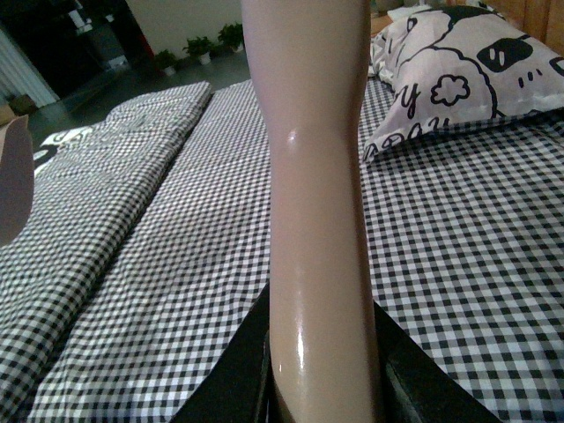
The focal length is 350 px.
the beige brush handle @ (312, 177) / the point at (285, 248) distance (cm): 2
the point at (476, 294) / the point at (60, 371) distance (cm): 69
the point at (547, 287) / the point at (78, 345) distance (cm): 77
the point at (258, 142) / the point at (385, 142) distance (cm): 45
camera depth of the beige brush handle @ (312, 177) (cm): 8
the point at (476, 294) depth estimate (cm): 48
